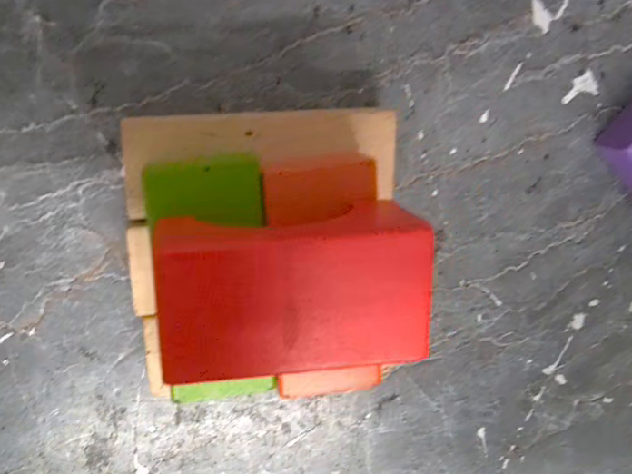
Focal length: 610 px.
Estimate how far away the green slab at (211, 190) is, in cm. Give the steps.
True size ≈ 3.0 cm
Edges: (143, 190), (262, 190)
Apparent size = 262 − 143 = 119 px
Depth = focal length × true size / apparent size = 610 × 3.0 / 119 = 15.4 cm
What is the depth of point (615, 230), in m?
0.199
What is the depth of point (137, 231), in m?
0.168
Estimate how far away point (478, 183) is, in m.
0.190
